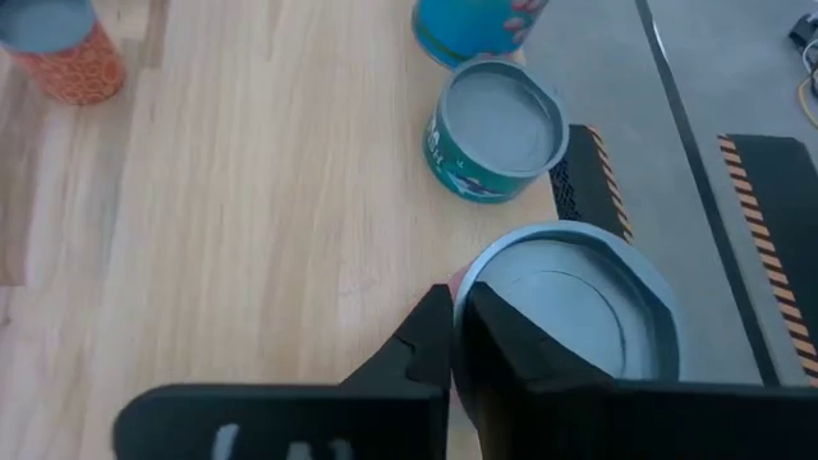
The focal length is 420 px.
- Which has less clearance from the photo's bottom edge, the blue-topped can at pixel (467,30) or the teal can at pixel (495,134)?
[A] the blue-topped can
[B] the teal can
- B
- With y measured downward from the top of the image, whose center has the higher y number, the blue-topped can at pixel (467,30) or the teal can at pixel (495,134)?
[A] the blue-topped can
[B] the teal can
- B
